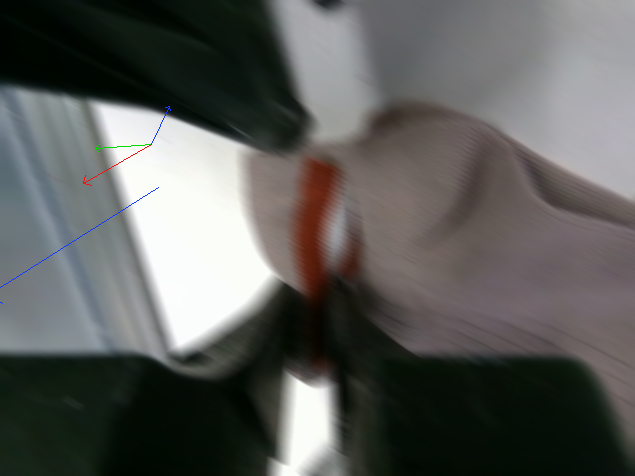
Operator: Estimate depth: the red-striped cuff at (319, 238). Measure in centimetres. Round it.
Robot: The red-striped cuff at (319, 238) sits about 13 centimeters away.
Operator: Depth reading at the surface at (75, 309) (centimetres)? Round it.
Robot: Roughly 31 centimeters from the viewpoint.
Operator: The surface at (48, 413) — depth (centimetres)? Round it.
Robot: Approximately 3 centimeters.
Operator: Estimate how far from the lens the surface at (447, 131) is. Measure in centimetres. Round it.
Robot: It's 11 centimeters away.
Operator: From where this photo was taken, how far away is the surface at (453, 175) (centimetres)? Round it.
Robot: The camera is 11 centimeters from the surface at (453, 175).
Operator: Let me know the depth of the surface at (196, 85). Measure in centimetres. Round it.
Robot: The surface at (196, 85) sits about 7 centimeters away.
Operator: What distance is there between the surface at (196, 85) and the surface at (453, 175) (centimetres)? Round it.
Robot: Somewhere around 7 centimeters.
